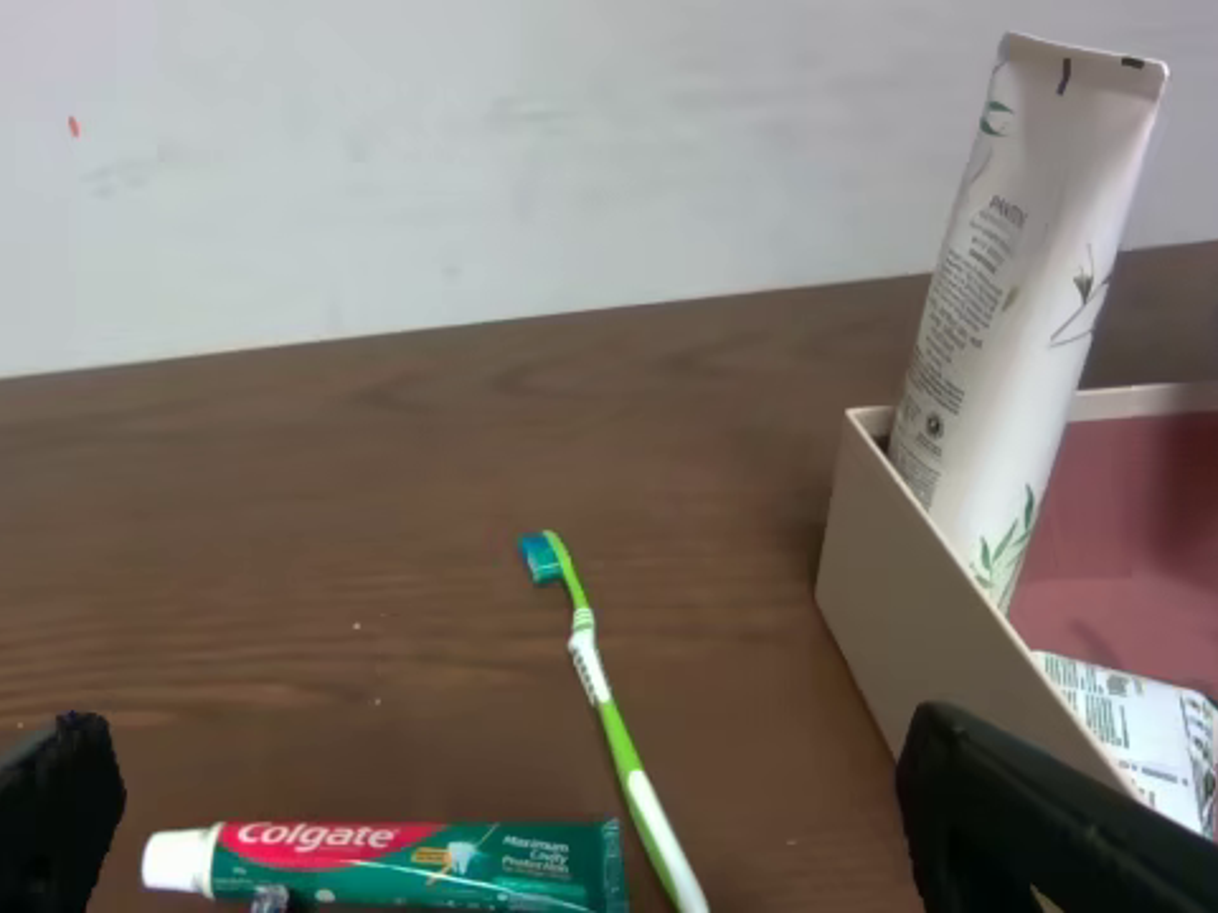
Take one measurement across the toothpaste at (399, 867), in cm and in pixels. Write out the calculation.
Real span ≈ 14.8 cm
Edge pixels: (143, 867), (620, 867)
Span in the image = 620 - 143 = 477 px
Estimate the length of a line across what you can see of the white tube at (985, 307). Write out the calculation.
Real span ≈ 4.8 cm
Edge pixels: (928, 291), (1089, 338)
Span in the image = sqrt((1089 - 928)^2 + (338 - 291)^2) = 168 px
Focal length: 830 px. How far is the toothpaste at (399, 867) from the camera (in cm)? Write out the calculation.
Distance = focal length * real span / span in the image = 830 * 14.8 / 477 = 25.8 cm
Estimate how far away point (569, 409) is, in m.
0.50
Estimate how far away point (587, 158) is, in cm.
56.8
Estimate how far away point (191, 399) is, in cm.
55.8
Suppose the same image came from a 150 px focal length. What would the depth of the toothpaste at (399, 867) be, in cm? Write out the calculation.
Distance = focal length * real span / span in the image = 150 * 14.8 / 477 = 4.7 cm
